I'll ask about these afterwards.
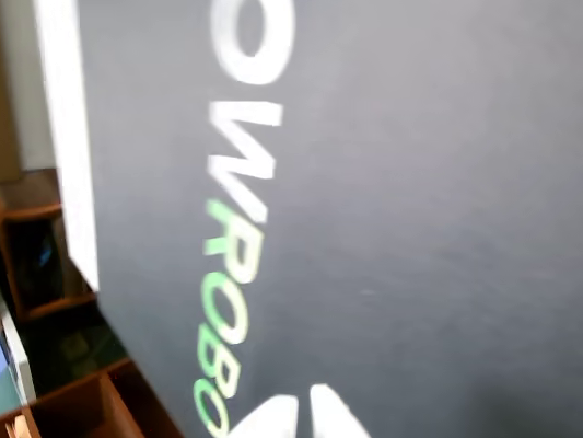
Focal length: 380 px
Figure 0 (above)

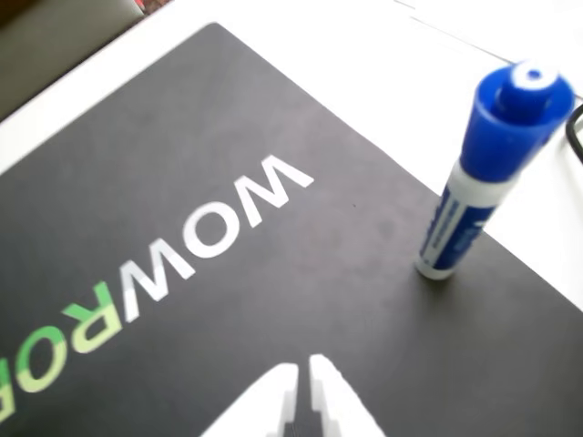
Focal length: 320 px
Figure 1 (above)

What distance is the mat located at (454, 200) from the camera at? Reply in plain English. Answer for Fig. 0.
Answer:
Around 3.9 inches.
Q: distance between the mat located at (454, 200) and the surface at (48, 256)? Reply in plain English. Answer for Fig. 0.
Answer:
62.8 inches or so.
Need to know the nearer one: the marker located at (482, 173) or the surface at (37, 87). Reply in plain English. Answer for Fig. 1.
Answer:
It's the marker located at (482, 173).
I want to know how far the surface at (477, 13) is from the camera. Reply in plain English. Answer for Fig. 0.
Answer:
The surface at (477, 13) sits about 3.4 inches away.
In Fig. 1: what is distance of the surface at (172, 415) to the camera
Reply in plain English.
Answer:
6.4 inches.
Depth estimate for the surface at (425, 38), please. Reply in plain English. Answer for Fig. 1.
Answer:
Close to 8.9 inches.
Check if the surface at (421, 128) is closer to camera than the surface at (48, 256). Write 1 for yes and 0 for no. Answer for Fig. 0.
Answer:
1
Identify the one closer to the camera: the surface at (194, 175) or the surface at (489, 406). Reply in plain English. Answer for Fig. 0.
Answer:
The surface at (489, 406) is in front.
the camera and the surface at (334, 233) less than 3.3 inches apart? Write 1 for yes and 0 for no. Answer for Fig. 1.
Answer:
0
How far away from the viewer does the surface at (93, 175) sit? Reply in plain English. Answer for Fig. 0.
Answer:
The surface at (93, 175) sits about 11.8 inches away.
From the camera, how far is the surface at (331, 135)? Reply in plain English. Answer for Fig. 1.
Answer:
Approximately 8.2 inches.
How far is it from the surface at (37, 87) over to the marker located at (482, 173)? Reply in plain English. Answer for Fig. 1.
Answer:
About 25.8 inches.
